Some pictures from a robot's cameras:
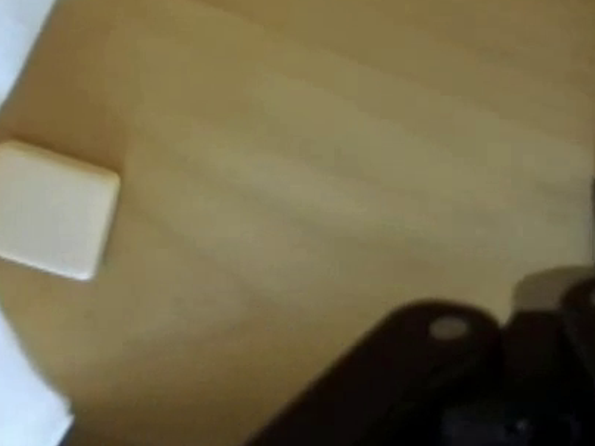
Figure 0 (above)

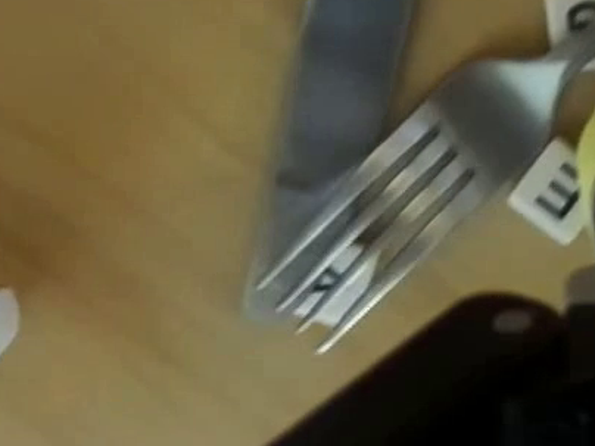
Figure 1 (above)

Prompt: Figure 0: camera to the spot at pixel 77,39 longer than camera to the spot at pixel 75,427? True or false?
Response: false

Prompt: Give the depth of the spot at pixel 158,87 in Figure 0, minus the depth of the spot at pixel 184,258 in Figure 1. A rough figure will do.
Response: -3 inches

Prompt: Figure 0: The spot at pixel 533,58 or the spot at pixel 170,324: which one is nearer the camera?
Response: the spot at pixel 533,58

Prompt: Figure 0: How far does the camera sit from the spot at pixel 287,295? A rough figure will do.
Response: about 7 inches

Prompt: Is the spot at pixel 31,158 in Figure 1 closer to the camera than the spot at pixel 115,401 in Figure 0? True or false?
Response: false

